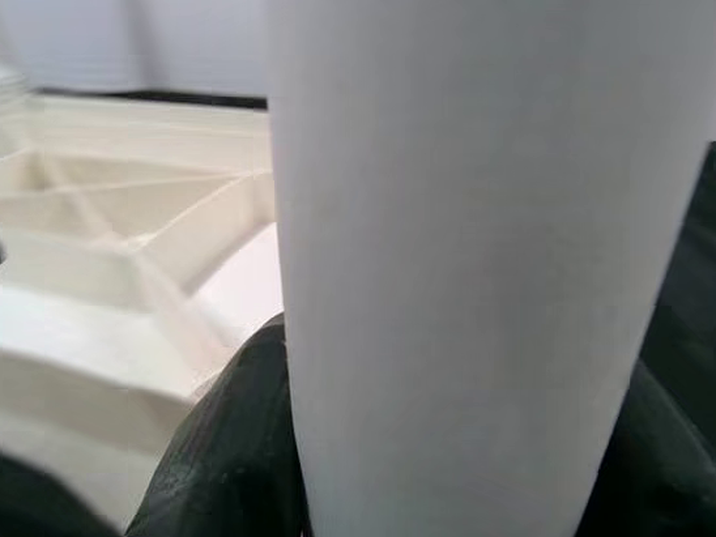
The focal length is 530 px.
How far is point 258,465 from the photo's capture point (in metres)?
0.055

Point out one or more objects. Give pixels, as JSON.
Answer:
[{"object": "tube", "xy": [482, 260]}]

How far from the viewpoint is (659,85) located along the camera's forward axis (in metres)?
0.043

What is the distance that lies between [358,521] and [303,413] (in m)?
0.013

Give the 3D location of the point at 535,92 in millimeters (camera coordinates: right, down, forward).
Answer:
(14, -14, 42)

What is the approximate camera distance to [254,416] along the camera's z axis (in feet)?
0.193

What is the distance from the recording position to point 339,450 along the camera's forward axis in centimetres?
5.5

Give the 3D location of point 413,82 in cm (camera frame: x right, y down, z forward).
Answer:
(0.4, -1.5, 4.3)

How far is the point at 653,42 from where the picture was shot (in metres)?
0.041

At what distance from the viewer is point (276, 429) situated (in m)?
0.058

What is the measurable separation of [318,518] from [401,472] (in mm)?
14

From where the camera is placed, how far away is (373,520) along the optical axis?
55 mm

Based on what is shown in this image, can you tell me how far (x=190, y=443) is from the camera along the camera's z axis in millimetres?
58
